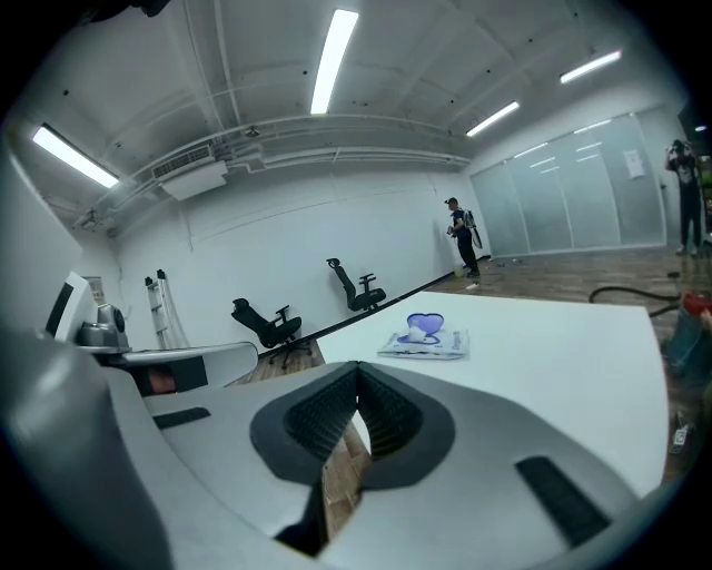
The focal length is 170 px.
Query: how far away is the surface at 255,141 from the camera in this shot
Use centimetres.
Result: 173.1cm
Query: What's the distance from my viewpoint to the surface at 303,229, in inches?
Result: 100.2in
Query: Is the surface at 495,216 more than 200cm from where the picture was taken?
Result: yes
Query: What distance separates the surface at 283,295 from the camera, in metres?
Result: 2.448m
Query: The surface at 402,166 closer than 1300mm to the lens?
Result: no
